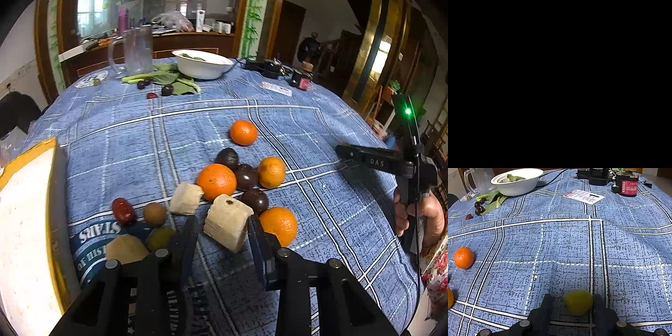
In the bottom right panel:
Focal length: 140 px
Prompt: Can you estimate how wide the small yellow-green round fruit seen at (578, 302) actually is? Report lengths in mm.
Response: 24mm

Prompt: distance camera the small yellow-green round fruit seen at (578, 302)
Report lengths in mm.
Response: 110mm

